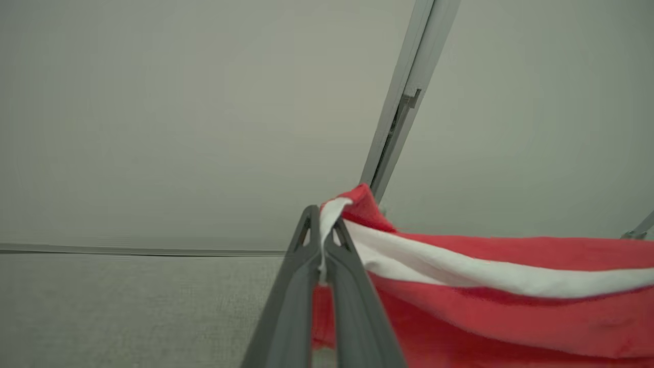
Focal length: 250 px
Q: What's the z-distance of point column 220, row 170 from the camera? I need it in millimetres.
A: 392
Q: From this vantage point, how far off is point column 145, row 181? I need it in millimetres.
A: 379
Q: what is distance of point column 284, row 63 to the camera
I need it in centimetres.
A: 32.1
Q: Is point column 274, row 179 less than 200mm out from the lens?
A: Nope
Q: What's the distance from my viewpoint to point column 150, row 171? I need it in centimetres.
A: 37.2
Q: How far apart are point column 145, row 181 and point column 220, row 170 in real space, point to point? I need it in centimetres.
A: 11.4
